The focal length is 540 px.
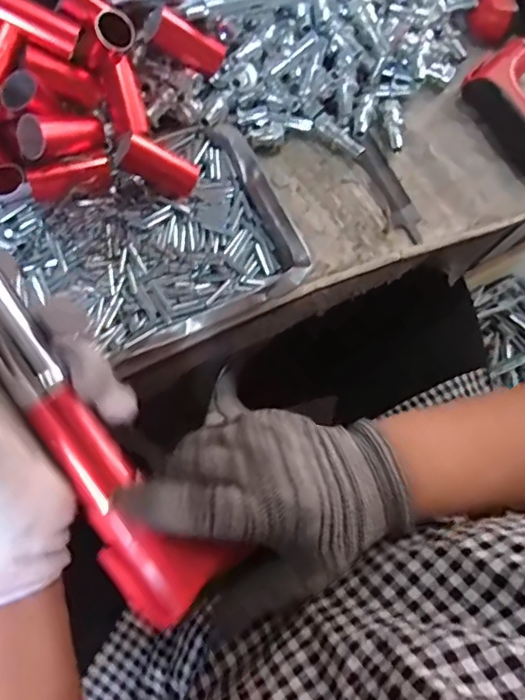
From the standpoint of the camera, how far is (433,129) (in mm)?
499

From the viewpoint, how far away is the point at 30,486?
0.231 m

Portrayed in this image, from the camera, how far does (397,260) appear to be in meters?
0.450

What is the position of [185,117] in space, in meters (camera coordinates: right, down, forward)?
(-0.066, -0.198, 0.442)

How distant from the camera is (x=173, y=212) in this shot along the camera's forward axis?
0.430m

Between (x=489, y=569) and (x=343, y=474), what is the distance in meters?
0.075

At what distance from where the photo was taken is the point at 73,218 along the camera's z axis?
40.6cm

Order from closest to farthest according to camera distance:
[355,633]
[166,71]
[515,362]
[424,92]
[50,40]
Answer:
1. [355,633]
2. [50,40]
3. [166,71]
4. [424,92]
5. [515,362]

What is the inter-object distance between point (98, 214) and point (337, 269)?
0.650 ft

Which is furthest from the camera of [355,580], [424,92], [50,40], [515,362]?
[515,362]

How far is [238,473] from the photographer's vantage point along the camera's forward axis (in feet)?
0.893

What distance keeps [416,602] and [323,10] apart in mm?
438

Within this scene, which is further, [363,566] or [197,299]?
[197,299]

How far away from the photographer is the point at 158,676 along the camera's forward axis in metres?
0.446

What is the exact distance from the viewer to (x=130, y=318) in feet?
1.312

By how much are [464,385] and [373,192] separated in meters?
0.228

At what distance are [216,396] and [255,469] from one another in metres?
0.667

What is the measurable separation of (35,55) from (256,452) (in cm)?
34.0

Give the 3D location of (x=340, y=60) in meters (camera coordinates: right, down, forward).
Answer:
(0.067, -0.253, 0.459)

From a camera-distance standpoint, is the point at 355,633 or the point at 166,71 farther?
the point at 166,71

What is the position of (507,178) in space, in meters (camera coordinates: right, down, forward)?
(0.217, -0.154, 0.491)

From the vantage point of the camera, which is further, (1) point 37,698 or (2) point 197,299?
(2) point 197,299

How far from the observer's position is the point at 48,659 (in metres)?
0.260
